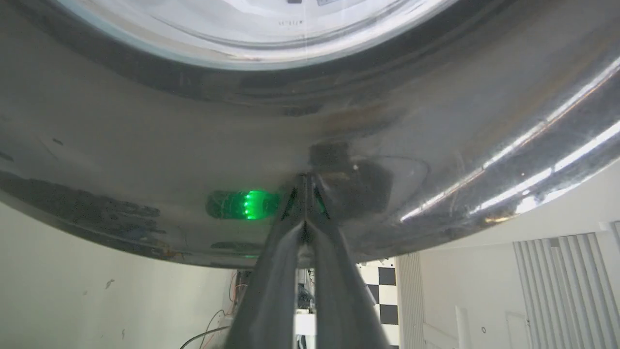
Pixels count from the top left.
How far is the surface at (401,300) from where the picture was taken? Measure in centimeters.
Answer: 243.9 cm.
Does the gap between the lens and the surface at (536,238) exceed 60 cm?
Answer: Yes.
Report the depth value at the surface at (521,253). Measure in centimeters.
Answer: 162.5 cm.
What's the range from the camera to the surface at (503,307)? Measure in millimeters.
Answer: 1662 mm.
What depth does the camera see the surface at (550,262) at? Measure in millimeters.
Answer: 1451 mm.
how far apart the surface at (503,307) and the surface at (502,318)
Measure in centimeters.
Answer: 7.9 cm.
